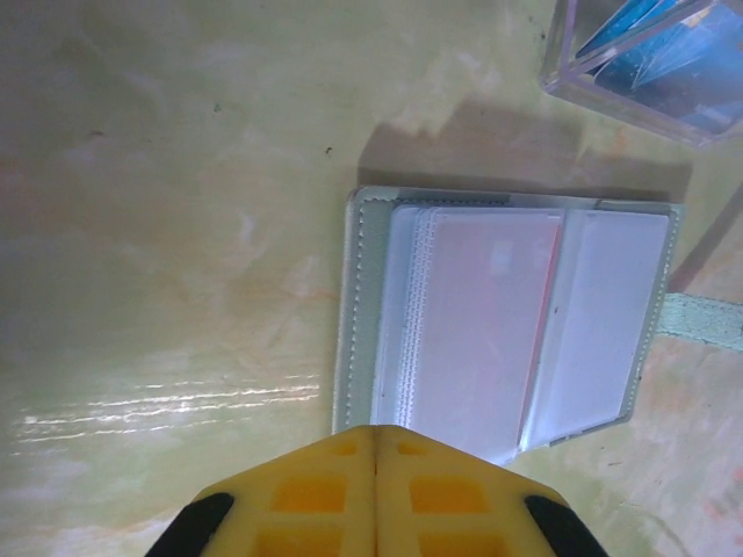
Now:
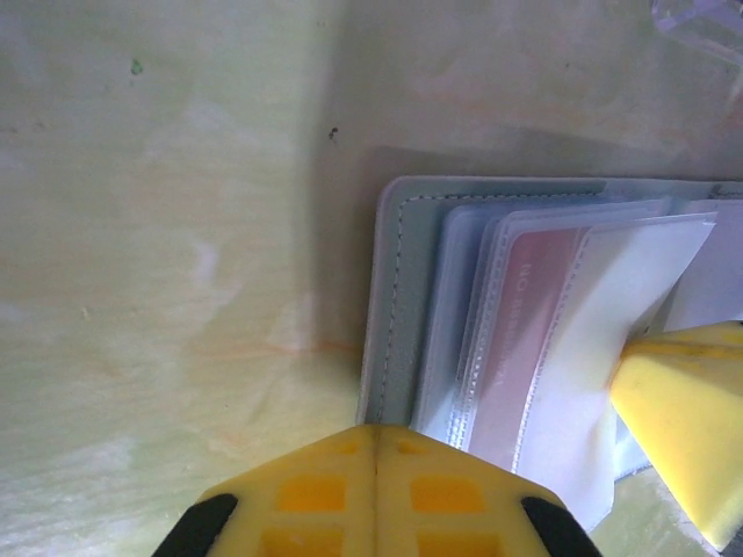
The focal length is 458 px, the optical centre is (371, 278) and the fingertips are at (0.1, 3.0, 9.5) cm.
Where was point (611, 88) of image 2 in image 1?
[516, 129]
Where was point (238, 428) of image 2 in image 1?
[260, 351]
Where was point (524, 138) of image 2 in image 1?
[455, 160]
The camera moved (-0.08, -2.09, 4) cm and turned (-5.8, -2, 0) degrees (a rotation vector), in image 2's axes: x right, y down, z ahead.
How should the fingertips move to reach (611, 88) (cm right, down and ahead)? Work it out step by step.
In image 1: (516, 129)
Lens distortion: small
With the camera's turn undone = (516, 129) rotated by (5.8, 2, 0) degrees = (540, 74)
Disparity in x = 540 - 611 = -71 px
Pixels from centre = 540 - 371 = 169 px
Depth = (focal length × move right - pixels from centre × move ahead) / disparity = (458 × (-0.08) - 169 × 4) / (-71) = (-36.64 - 676) / (-71) = -712.64 / (-71) = 10.0 cm
Right of the camera = (x - centre x) × depth / focal length = (611 - 371) × 10.0 / 458 = 5.2 cm
Down from the camera = (y - centre y) × depth / focal length = (88 - 278) × 10.0 / 458 = -4.1 cm
Offset = (right, down, depth) - fingertips = (5.2, -4.1, 10.0) - (0.1, 3.0, 9.5) = (5.1, -7.1, 0.5) cm
Between the fingers? no
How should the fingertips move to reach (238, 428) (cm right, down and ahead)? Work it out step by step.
In image 1: (260, 351)
Lens distortion: small
With the camera's turn undone = (260, 351) rotated by (5.8, 2, 0) degrees = (278, 304)
Disparity in y = 304 - 428 = -124 px
Pixels from centre = 304 - 278 = 26 px
Depth = (focal length × move down - pixels from centre × move ahead) / disparity = (458 × (-2.09) - 26 × 4) / (-124) = (-957.22 - 104) / (-124) = -1061.22 / (-124) = 8.6 cm
Right of the camera = (x - centre x) × depth / focal length = (238 - 371) × 8.6 / 458 = -2.5 cm
Down from the camera = (y - centre y) × depth / focal length = (428 - 278) × 8.6 / 458 = 2.8 cm
Offset = (right, down, depth) - fingertips = (-2.5, 2.8, 8.6) - (0.1, 3.0, 9.5) = (-2.6, -0.2, -0.9) cm
Between the fingers? maybe
